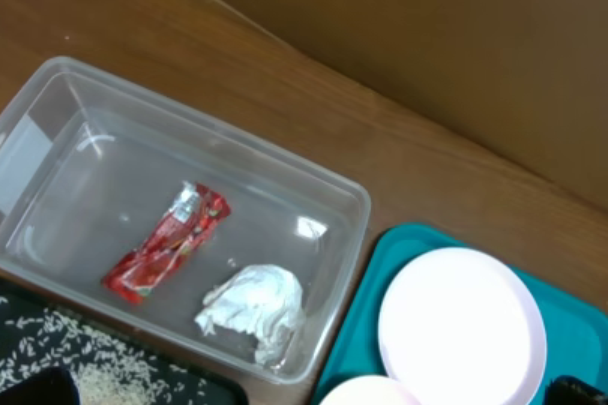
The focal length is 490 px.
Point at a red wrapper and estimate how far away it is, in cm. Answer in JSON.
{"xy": [198, 209], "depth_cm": 48.2}
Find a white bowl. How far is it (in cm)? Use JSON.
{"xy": [463, 341], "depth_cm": 52.2}
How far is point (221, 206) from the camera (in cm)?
46.3
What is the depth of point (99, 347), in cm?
46.0
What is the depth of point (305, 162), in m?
0.443
